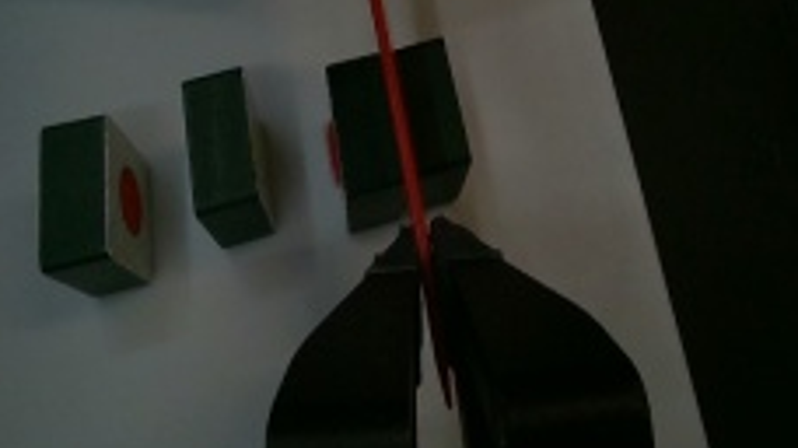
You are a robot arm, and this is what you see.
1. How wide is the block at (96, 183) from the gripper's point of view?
3.3 cm
